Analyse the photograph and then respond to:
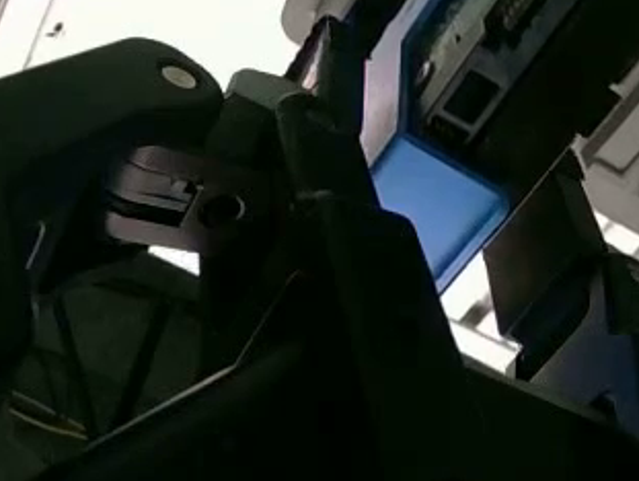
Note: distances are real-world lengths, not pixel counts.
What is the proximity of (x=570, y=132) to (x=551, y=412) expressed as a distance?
0.047 m

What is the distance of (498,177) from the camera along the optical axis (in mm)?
123

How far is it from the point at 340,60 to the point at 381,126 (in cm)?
1.5

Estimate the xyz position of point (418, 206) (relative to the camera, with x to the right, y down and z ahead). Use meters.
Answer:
(0.015, -0.005, 0.124)

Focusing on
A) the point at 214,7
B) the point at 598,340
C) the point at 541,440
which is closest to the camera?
the point at 541,440

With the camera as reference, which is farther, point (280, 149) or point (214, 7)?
point (214, 7)

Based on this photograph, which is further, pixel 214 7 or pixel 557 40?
pixel 214 7

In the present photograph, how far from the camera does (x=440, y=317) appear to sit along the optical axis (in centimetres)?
8.4

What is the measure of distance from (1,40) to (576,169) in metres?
0.229

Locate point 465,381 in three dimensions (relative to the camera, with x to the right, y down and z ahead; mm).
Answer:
(14, 13, 77)

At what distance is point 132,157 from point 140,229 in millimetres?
10

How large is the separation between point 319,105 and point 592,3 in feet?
0.133

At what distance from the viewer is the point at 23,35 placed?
0.292 meters

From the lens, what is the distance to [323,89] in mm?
124

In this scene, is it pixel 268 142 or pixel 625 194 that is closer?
pixel 268 142

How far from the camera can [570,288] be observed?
4.77 inches

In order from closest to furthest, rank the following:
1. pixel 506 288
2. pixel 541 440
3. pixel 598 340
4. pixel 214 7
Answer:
1. pixel 541 440
2. pixel 598 340
3. pixel 506 288
4. pixel 214 7

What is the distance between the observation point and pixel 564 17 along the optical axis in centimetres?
10.9

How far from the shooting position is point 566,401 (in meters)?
0.092

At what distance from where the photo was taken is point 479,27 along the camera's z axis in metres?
0.117

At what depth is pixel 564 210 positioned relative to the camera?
0.422ft

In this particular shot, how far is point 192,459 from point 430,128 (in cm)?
6.8

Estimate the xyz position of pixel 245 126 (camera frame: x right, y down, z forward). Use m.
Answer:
(-0.010, -0.015, 0.110)
